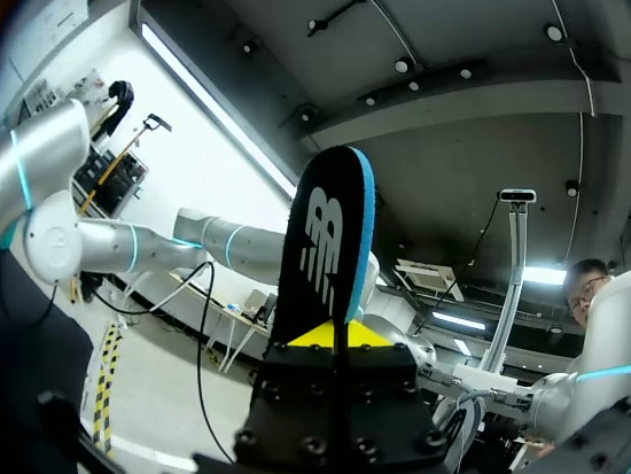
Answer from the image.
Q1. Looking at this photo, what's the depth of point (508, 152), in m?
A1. Around 1.65 metres.

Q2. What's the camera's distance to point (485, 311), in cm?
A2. Around 357 centimetres.

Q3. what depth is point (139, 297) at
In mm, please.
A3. Around 2379 millimetres.

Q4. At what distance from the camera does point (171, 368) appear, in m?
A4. Around 1.72 metres.

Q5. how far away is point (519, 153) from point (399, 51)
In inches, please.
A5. Around 58 inches.

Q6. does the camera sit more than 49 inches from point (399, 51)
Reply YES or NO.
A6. YES.

